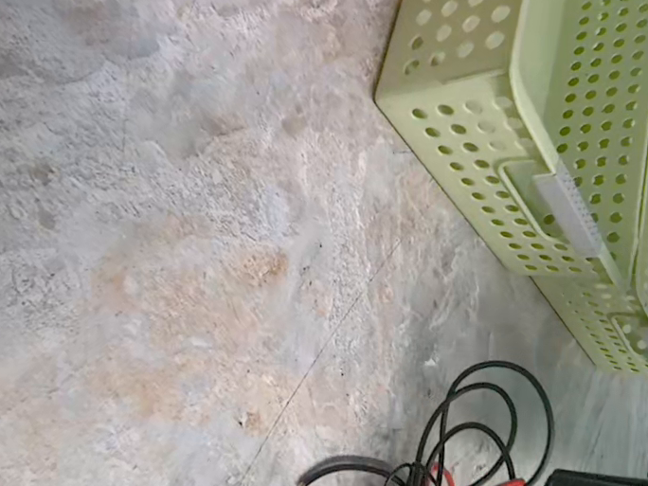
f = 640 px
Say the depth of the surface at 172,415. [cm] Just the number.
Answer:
23.7
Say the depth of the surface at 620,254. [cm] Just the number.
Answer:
41.9
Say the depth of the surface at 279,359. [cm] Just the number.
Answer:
27.9
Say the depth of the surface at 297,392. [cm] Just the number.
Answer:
28.7
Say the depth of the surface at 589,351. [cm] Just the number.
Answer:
56.7
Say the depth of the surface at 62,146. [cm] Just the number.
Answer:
21.2
